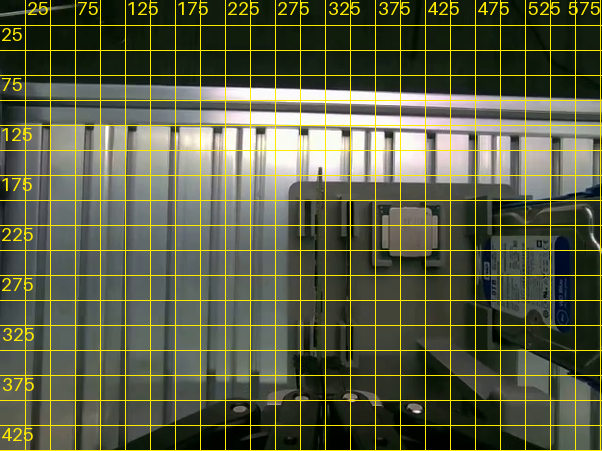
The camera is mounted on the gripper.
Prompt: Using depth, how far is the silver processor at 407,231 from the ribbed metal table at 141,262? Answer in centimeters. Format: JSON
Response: {"answer_cm": 24.1}

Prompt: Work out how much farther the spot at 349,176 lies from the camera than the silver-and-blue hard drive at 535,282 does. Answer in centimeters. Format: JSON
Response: {"answer_cm": 9.8}

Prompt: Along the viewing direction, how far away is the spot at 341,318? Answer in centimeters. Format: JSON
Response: {"answer_cm": 33.1}

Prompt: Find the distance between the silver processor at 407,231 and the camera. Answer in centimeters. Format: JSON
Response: {"answer_cm": 32.2}

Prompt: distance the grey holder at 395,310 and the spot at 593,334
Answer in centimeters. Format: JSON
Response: {"answer_cm": 15.2}

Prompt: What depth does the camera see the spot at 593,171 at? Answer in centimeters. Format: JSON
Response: {"answer_cm": 35.0}

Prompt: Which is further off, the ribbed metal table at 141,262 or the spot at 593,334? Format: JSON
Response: {"answer": "ribbed metal table at 141,262"}

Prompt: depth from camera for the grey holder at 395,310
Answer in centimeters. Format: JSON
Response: {"answer_cm": 33.3}

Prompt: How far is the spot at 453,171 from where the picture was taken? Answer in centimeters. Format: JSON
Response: {"answer_cm": 34.5}

